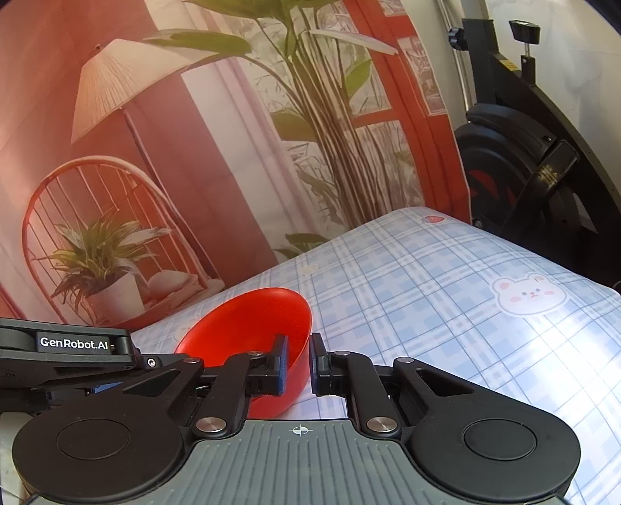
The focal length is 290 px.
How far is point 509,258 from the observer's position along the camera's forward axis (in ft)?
0.680

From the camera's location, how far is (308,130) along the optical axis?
1.329 ft

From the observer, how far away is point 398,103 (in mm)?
387

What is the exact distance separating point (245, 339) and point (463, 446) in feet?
0.604

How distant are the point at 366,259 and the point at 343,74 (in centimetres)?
29.2

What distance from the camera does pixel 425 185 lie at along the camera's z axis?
448 millimetres

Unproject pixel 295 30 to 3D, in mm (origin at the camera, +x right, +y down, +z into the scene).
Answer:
(-1, -359, 324)

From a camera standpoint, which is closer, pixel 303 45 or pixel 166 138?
pixel 303 45

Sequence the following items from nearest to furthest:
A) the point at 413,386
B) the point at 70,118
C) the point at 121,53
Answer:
the point at 413,386 → the point at 121,53 → the point at 70,118

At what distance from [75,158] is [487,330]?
0.591m

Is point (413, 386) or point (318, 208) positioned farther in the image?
point (318, 208)

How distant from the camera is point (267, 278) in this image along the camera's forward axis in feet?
1.183

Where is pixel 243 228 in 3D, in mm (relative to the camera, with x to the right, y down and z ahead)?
(-89, -70, 474)

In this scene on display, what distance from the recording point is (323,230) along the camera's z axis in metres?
0.489

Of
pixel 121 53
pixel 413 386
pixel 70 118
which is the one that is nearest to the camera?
pixel 413 386

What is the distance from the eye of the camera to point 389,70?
36.3 centimetres

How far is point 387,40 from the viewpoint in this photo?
338 millimetres

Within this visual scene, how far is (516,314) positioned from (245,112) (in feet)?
1.364

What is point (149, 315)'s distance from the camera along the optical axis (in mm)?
515

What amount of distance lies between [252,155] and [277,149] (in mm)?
40

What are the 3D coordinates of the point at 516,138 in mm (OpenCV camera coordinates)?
(382, -230, 358)

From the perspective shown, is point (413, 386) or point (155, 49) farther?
point (155, 49)

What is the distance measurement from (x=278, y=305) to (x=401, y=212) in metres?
0.238
